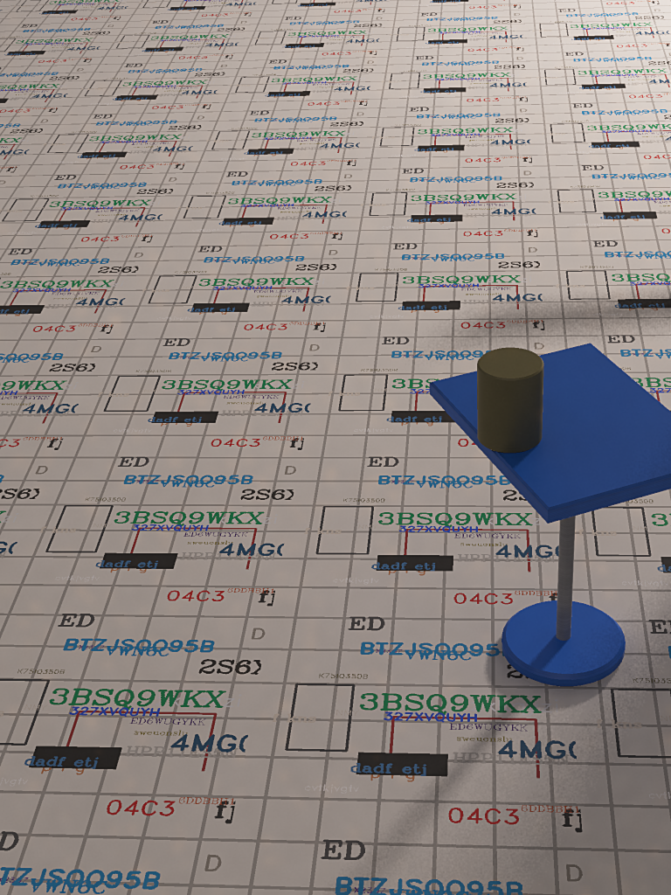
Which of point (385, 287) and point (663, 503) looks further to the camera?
point (385, 287)

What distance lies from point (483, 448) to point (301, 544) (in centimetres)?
19.2

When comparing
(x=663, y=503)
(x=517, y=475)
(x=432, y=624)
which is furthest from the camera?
(x=663, y=503)

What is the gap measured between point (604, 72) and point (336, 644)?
88.3cm

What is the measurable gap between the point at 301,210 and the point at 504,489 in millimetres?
433

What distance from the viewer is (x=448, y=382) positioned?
69.6 cm

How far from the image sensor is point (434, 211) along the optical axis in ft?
3.912

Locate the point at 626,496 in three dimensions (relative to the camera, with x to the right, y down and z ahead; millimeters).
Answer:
(121, 20, 618)

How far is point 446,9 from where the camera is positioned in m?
1.659

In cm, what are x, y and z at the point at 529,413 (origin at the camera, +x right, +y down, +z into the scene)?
(8.3, -1.4, 63.3)

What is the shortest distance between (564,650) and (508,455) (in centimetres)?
13.0

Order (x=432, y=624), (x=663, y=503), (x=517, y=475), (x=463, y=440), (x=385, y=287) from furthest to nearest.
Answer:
(x=385, y=287) > (x=463, y=440) > (x=663, y=503) > (x=432, y=624) > (x=517, y=475)

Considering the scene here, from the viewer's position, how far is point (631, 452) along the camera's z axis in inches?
25.10

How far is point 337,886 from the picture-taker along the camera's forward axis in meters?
0.616

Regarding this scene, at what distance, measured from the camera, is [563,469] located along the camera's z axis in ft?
2.064

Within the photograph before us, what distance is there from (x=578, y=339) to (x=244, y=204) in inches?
13.84

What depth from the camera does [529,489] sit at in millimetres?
619

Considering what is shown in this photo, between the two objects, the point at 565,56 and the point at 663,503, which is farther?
the point at 565,56

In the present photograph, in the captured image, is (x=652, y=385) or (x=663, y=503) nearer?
(x=663, y=503)

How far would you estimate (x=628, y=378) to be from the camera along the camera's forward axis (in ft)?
2.266

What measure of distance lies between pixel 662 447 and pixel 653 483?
0.085 ft

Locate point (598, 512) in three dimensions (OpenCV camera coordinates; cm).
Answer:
(14.6, 3.6, 83.0)

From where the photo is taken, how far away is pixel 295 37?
1.601 meters
